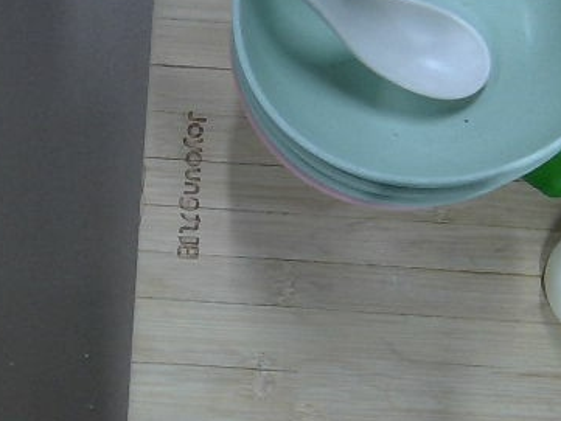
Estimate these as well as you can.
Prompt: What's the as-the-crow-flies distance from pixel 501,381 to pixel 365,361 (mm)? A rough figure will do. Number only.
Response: 66

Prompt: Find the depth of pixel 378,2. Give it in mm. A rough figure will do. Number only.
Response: 287

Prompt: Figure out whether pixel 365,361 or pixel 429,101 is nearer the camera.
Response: pixel 429,101

